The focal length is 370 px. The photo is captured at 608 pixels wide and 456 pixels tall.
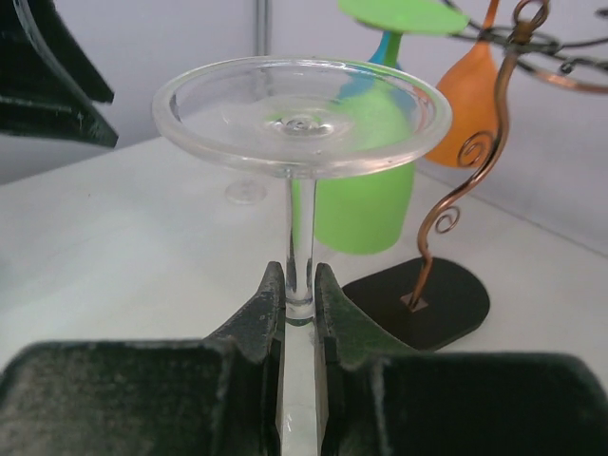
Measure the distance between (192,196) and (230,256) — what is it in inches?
6.34

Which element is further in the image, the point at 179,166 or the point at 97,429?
the point at 179,166

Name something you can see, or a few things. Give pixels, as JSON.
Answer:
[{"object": "clear glass", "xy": [302, 114]}]

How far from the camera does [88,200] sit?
0.59 meters

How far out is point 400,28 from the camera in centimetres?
18.4

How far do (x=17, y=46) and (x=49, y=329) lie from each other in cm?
30.9

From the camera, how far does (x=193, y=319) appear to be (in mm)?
432

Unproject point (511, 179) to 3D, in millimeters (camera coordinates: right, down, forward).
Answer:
(373, -89, 673)

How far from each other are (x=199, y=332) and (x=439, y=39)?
2.025 ft

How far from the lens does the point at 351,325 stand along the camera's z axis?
8.6cm

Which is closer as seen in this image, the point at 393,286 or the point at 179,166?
the point at 393,286

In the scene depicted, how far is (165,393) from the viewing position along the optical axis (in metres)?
0.03

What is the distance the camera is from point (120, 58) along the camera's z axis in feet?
2.32

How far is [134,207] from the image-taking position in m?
0.58

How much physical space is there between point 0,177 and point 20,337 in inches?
15.56

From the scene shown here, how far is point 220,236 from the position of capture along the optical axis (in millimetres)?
550

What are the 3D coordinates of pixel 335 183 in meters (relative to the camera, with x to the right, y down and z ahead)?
(0.020, -0.031, 0.264)

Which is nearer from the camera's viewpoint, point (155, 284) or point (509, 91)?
point (155, 284)
